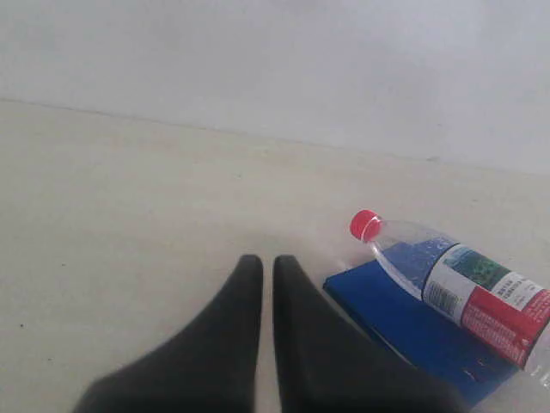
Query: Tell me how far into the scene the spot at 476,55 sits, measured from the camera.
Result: 63.1 cm
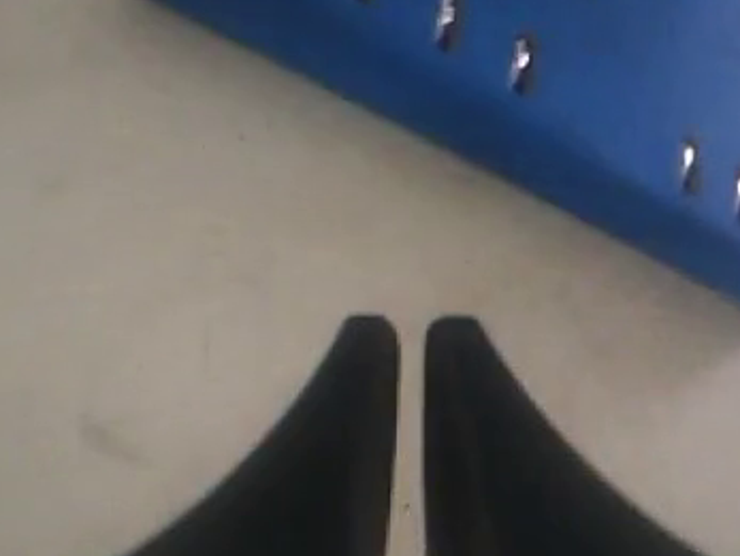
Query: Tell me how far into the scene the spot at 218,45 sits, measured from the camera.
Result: 18.2 cm
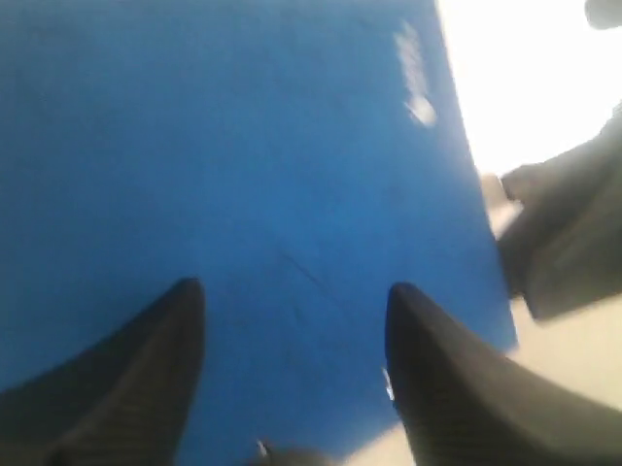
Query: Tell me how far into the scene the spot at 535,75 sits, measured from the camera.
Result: 31.9 cm
